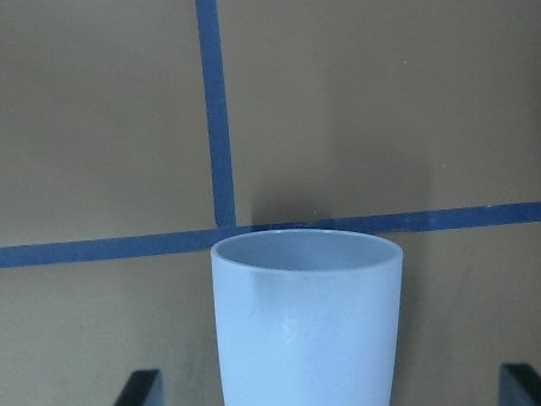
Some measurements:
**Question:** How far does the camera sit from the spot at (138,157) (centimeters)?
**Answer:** about 26.7 cm

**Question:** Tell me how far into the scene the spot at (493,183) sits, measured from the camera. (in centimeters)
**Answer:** about 26.8 cm

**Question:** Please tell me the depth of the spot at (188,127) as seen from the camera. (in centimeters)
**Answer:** about 26.6 cm

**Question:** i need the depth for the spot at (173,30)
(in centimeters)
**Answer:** about 26.4 cm

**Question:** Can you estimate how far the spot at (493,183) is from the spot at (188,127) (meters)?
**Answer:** about 0.151 m

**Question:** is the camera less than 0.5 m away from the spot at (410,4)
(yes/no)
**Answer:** yes

